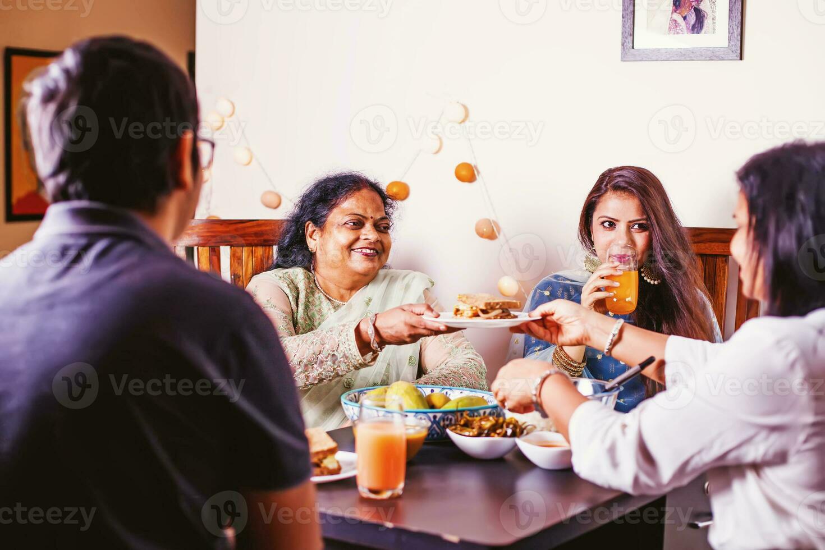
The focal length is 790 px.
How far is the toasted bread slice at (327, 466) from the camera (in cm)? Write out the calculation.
Opposite edges: (313, 467), (341, 467)
Actual size: about 5.0 cm
Size in the image = 341 - 313 = 28 px
Distance from the camera = focal length * actual size / size in the image = 790 * 5.0 / 28 = 141.1 cm
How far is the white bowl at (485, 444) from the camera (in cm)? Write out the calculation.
Opposite edges: (448, 437), (516, 446)
Actual size: about 13.0 cm
Size in the image = sqrt((516 - 448)^2 + (446 - 437)^2) = 69 px
Distance from the camera = focal length * actual size / size in the image = 790 * 13.0 / 69 = 148.8 cm
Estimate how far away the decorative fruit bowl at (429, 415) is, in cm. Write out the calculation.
Opposite edges: (344, 413), (504, 413)
Actual size: about 33.4 cm
Size in the image = 504 - 344 = 160 px
Distance from the camera = focal length * actual size / size in the image = 790 * 33.4 / 160 = 164.9 cm
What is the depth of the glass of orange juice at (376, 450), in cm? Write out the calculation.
Opposite edges: (380, 407), (380, 499)
Actual size: about 15.5 cm
Size in the image = 499 - 407 = 92 px
Distance from the camera = focal length * actual size / size in the image = 790 * 15.5 / 92 = 133.1 cm
